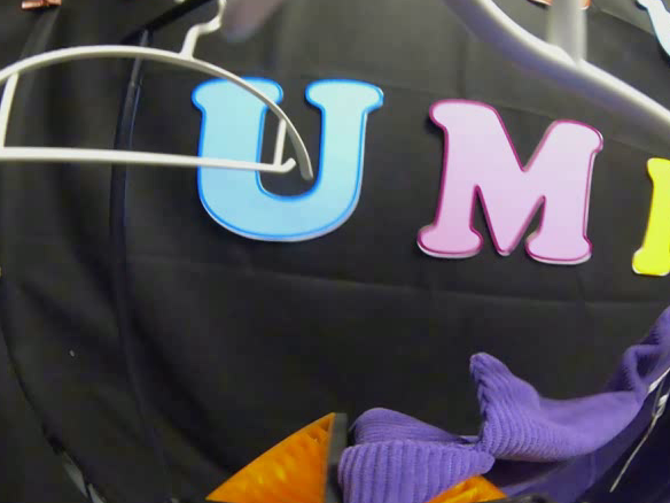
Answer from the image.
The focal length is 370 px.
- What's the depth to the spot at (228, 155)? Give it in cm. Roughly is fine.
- From where the picture was taken, the spot at (228, 155) is about 58 cm away.
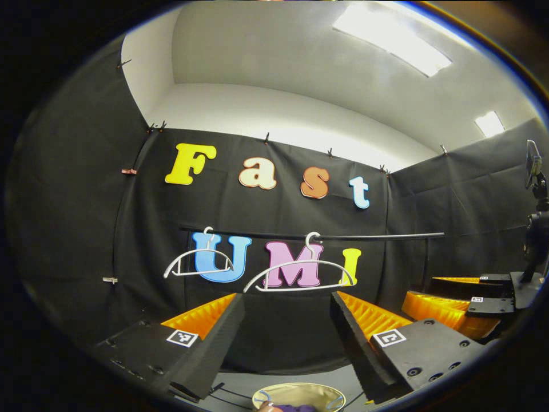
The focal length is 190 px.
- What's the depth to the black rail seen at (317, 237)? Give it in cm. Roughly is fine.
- From where the picture was taken, the black rail seen at (317, 237) is about 52 cm away.
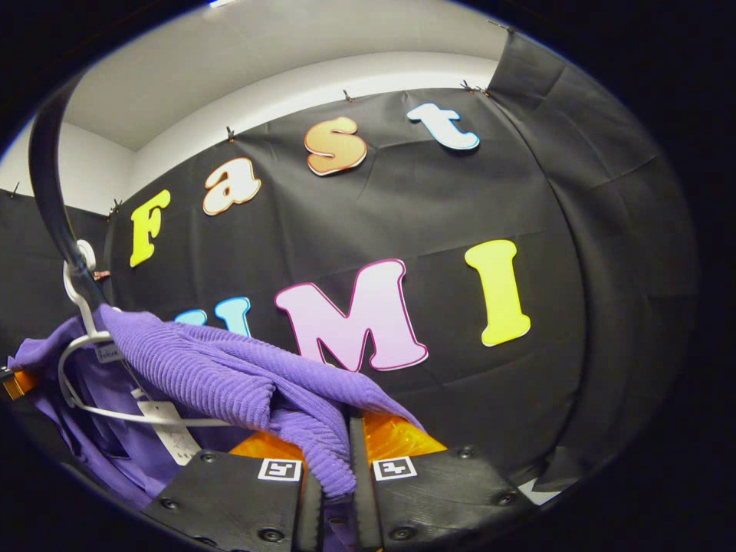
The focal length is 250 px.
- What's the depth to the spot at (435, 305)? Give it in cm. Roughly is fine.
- From where the picture was taken, the spot at (435, 305) is about 54 cm away.
